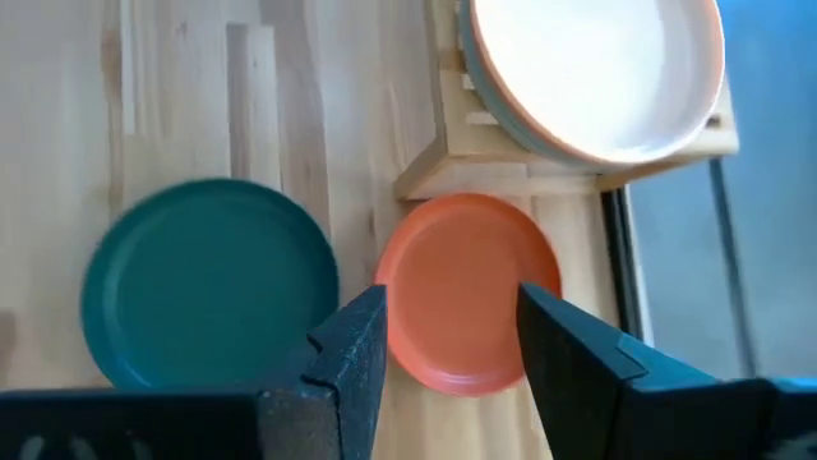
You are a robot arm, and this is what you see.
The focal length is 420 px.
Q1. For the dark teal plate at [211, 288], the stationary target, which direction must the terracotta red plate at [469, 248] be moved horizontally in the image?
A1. left

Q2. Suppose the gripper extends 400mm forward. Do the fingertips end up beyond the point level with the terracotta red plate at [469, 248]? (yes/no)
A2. yes

